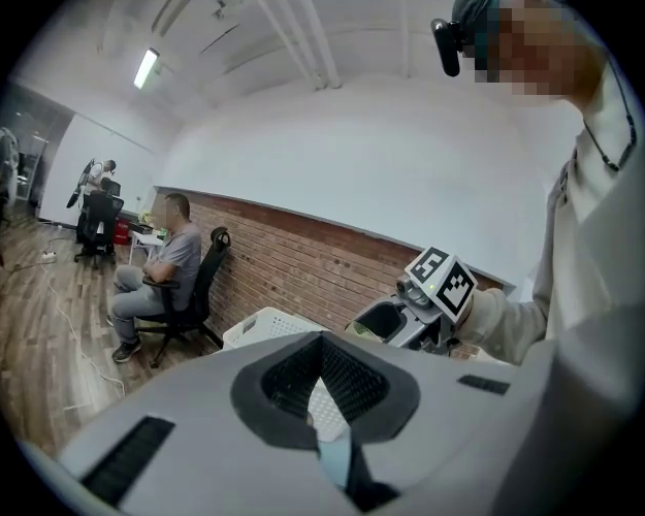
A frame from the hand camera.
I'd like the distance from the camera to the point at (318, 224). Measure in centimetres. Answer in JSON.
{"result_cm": 110.2}
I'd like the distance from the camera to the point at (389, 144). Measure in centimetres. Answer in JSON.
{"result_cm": 86.9}
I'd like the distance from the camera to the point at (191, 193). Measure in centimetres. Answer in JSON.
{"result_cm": 173.1}
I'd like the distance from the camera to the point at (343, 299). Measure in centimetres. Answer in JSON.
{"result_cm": 99.4}
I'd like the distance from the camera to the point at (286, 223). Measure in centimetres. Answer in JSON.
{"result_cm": 118.3}
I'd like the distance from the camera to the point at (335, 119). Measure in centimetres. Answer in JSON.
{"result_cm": 100.9}
